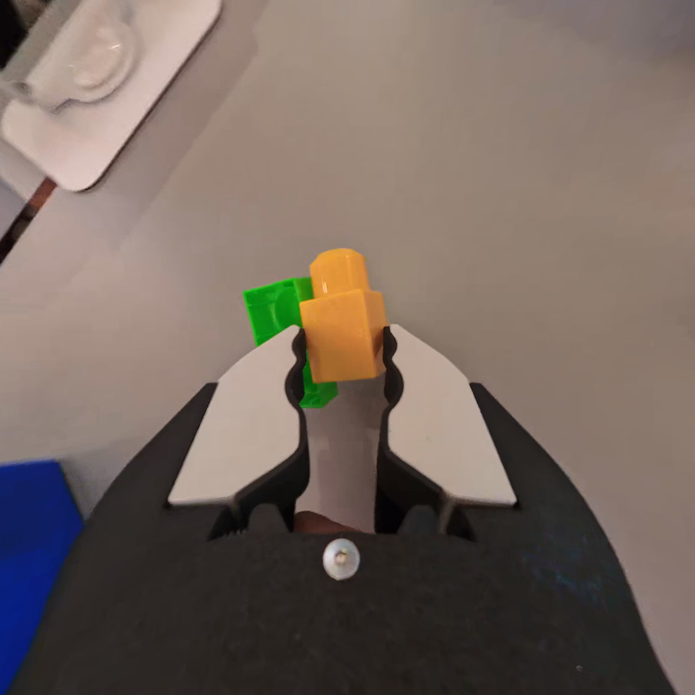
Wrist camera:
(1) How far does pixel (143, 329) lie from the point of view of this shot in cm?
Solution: Roughly 23.9 centimeters.
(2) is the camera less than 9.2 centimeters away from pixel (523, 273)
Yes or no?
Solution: No.
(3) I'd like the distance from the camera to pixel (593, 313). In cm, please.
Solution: That's 17.1 centimeters.
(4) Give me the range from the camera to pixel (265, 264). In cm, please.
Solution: The camera is 22.4 centimeters from pixel (265, 264).
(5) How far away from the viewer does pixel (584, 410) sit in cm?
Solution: It's about 16.5 centimeters away.
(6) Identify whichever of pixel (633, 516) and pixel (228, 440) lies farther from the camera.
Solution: Pixel (633, 516) lies farther out.
